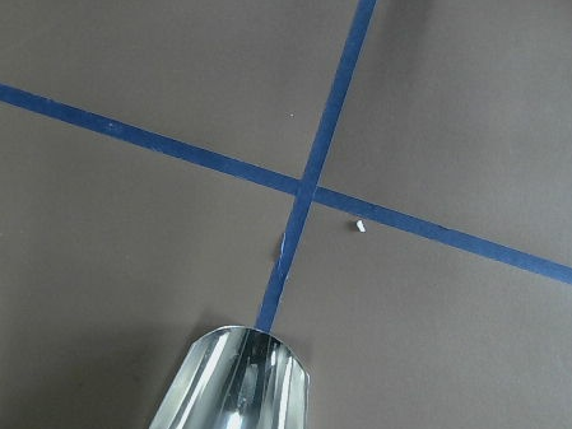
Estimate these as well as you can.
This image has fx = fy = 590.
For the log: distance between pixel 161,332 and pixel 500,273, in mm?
Approximately 210 millimeters.
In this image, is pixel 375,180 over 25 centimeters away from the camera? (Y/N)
Y
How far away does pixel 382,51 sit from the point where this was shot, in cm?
36.4 centimeters from the camera.
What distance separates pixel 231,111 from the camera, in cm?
Pixel 231,111 sits about 35.5 centimeters away.
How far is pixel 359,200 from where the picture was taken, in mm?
Around 359 millimeters.
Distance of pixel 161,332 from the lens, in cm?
About 34.7 centimeters from the camera.
